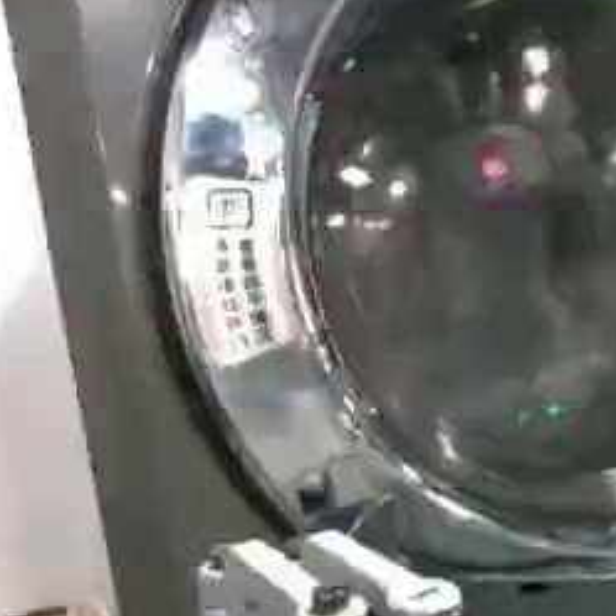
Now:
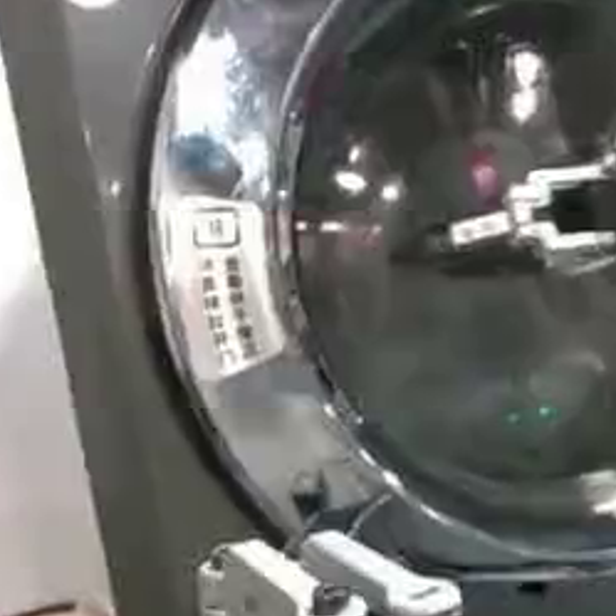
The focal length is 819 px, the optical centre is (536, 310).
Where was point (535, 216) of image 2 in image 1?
moved
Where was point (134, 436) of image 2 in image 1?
[142, 430]
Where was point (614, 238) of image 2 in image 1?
moved
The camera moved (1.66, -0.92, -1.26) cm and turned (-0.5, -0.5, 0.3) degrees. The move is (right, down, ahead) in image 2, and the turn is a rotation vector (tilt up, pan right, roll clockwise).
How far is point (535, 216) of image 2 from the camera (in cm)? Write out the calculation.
Match in image 1: it moved, so can't triangulate
Estimated depth ≈ 37.0 cm
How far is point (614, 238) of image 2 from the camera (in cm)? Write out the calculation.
Match in image 1: it moved, so can't triangulate
Estimated depth ≈ 38.4 cm
